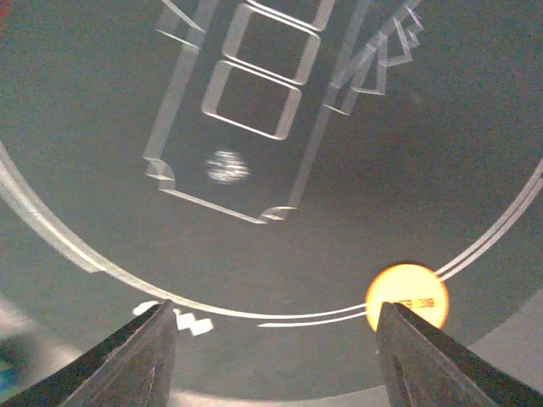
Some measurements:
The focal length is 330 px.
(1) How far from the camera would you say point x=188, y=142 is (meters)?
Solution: 0.192
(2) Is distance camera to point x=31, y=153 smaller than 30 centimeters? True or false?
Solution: True
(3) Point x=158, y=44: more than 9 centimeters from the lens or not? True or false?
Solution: True
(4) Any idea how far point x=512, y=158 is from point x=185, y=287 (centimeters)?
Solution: 21.9
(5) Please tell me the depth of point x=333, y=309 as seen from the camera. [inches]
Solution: 7.9
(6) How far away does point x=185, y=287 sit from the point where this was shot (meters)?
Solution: 0.192
